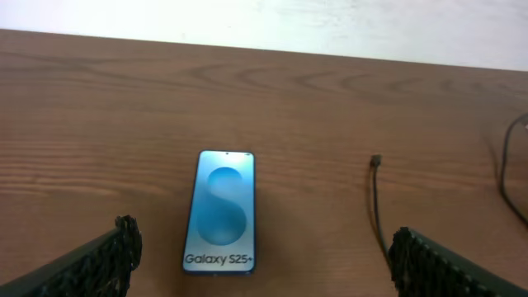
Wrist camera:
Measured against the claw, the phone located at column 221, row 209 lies left.
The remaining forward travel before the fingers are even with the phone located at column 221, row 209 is 7 inches.
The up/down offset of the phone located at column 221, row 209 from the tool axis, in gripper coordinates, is 5 inches down.
